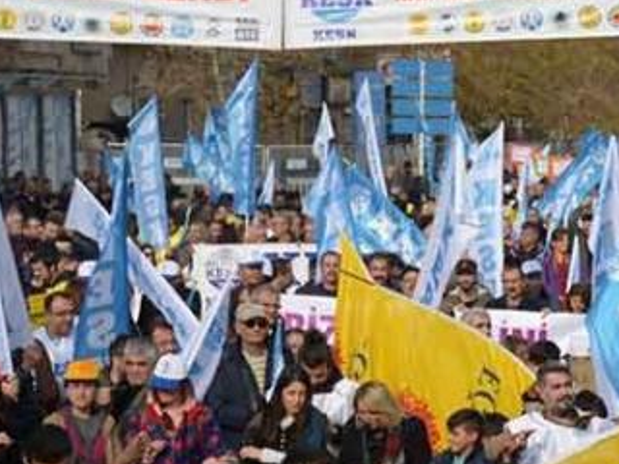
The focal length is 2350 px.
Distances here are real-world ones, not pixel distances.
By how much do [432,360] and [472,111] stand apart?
65.6 meters

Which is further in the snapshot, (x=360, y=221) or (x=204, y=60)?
(x=204, y=60)

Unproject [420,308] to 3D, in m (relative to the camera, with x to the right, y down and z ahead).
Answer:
(0.55, 0.38, 11.71)

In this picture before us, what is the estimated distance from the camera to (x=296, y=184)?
38.7m

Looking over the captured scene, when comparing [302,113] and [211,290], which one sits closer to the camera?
[211,290]

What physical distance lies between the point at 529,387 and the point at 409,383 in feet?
2.60

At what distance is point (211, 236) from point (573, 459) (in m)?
15.4

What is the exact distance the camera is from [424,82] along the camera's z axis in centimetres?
3818

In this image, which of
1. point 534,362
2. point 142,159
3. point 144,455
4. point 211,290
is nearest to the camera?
point 144,455

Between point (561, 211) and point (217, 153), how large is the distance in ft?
19.5

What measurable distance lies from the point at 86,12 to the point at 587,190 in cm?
686

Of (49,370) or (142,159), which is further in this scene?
(142,159)

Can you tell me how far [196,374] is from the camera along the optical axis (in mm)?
11531

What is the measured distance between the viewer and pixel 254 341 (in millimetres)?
12741

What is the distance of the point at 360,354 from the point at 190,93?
4625 cm

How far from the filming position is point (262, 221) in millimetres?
22286

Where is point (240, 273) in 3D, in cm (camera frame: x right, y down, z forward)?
(-48, 29, 1671)

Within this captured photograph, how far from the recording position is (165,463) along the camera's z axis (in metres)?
10.2

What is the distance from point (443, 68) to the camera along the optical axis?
39.3 m

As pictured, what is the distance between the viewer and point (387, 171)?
47.0 metres

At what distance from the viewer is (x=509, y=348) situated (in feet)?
40.7

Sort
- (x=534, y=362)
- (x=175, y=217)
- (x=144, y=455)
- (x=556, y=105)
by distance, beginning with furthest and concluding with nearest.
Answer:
(x=556, y=105)
(x=175, y=217)
(x=534, y=362)
(x=144, y=455)

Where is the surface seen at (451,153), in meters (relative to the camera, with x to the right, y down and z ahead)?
(1.06, -0.59, 17.61)
